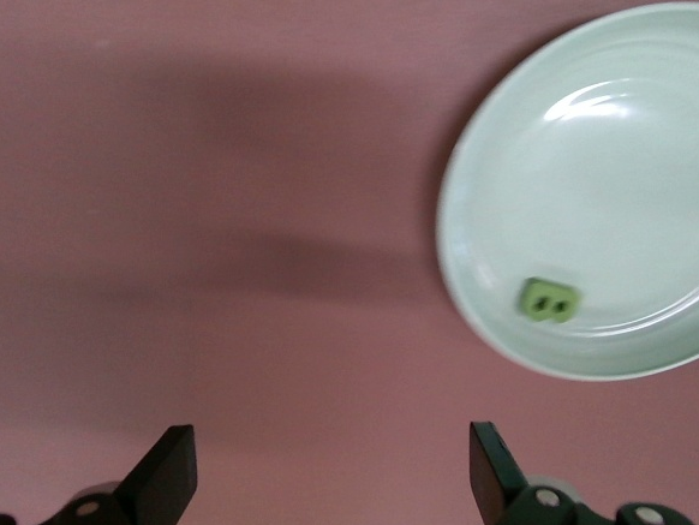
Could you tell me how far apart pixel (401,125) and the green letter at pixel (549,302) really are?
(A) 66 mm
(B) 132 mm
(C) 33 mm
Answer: B
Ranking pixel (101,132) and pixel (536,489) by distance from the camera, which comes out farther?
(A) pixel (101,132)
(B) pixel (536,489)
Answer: A
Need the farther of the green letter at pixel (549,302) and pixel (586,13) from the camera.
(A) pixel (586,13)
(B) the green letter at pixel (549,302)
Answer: B
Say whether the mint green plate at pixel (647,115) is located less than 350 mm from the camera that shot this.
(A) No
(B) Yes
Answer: B
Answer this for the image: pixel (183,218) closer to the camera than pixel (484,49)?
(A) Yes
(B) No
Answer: B
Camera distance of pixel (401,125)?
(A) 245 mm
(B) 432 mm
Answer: A
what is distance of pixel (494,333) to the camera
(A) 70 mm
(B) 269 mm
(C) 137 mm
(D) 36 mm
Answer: B
